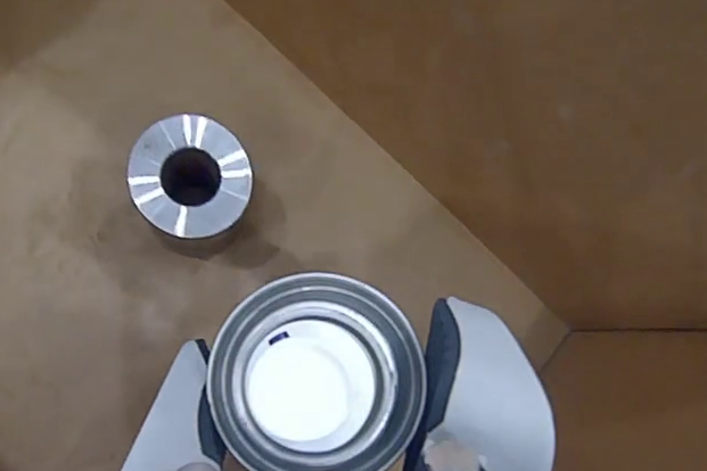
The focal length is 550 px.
1. From this photo, how wide is the metal cylinder at column 191, row 176?
~4.0 cm
2. Which is further into the scene, the metal cylinder at column 191, row 176 or the round can at column 318, row 377?
The metal cylinder
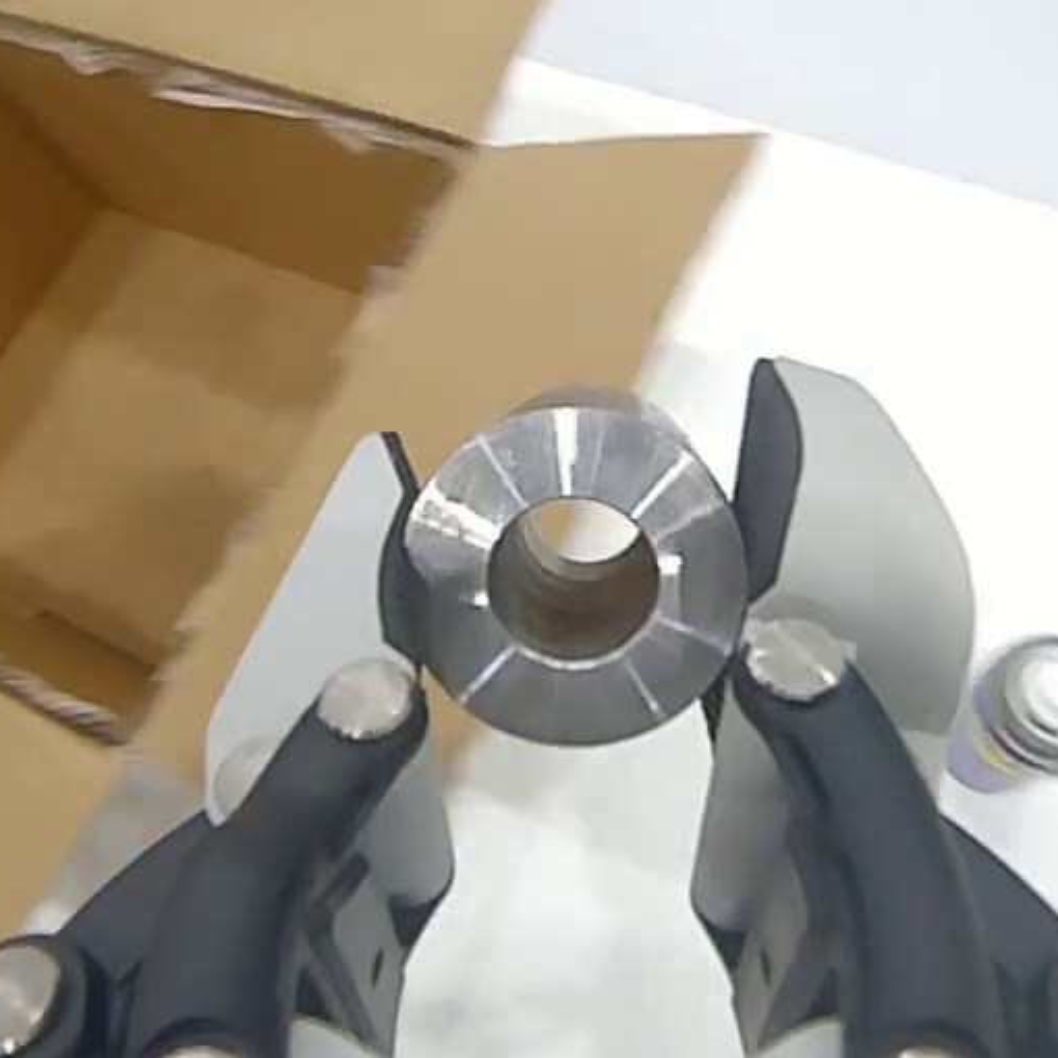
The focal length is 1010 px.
3. Which is further into the scene, the can at column 1042, row 706 or the metal cylinder at column 617, row 637?
The can
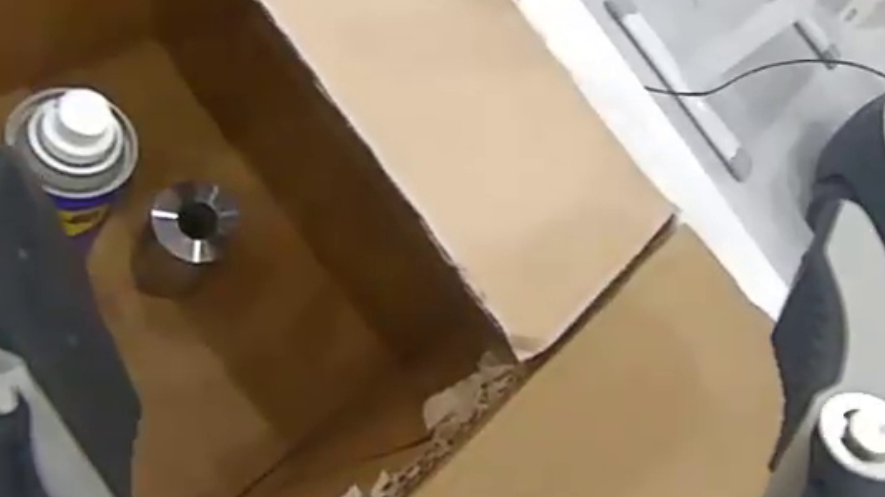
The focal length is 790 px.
4. Which is further into the scene, the cylinder at column 188, row 229 or the spray can at column 70, row 138?
The cylinder
